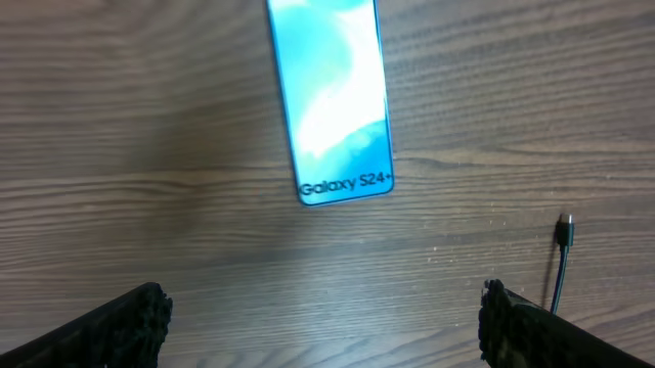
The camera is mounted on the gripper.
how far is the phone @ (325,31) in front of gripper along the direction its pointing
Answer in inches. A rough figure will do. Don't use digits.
Seven inches.
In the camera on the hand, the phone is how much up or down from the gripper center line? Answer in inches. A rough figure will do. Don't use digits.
Three inches up.
